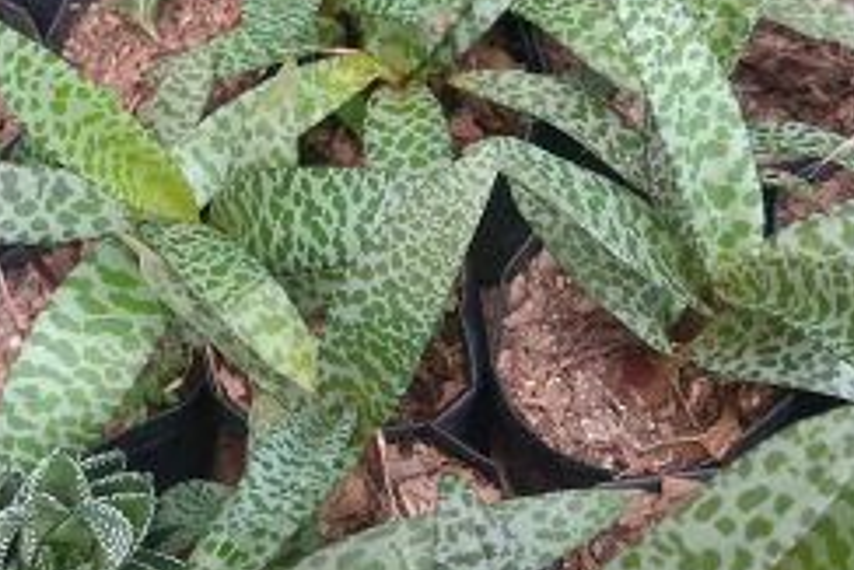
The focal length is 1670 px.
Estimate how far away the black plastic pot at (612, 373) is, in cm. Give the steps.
Edges: (487, 302), (737, 453)
Physical size ~ 8.6 cm
Size in the image = sqrt((737 - 487)**2 + (453 - 302)**2) = 292 px
Depth = focal length * physical size / size in the image = 1670 * 8.6 / 292 = 49.2 cm
